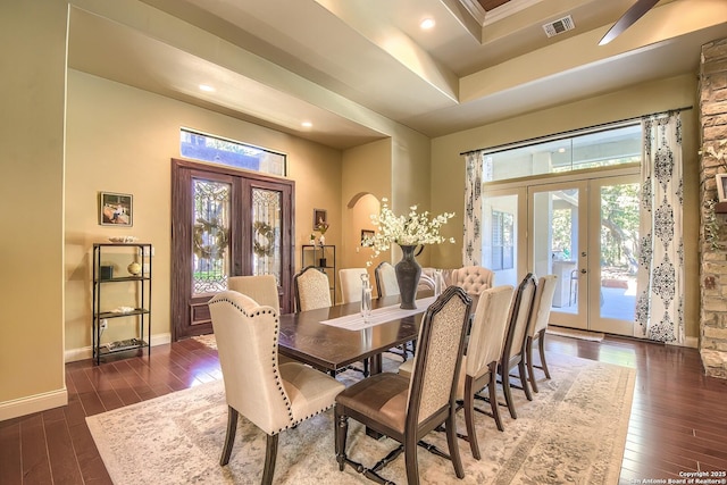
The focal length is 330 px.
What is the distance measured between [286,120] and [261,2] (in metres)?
2.21

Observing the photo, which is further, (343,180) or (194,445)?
(343,180)

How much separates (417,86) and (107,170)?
4.00 metres

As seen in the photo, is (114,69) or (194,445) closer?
(194,445)

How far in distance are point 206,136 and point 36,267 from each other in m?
2.87

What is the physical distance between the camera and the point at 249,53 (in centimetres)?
366

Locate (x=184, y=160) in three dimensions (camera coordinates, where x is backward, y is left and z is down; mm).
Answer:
(-4469, 2451, -1121)

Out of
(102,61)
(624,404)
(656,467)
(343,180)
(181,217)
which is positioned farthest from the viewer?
(343,180)

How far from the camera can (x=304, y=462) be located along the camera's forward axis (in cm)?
191

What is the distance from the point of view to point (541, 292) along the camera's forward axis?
9.17 feet

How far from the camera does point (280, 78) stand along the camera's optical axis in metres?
3.97

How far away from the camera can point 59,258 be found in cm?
259

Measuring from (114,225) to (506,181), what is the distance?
5.86 meters

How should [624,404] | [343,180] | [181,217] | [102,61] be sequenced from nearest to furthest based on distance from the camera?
[624,404] → [102,61] → [181,217] → [343,180]

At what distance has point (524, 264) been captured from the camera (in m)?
5.54

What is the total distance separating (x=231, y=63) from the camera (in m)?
3.49

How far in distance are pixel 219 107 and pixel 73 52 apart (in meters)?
1.62

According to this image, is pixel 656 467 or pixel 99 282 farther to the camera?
pixel 99 282

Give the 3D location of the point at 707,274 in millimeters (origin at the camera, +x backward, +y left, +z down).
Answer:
(-3516, -3704, 343)

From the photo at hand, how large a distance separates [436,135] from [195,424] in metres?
5.98

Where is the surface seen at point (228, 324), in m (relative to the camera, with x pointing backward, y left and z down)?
(-1.58, 0.65, 0.40)

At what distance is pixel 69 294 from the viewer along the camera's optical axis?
3.61 m

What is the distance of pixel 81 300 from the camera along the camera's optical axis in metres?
3.67
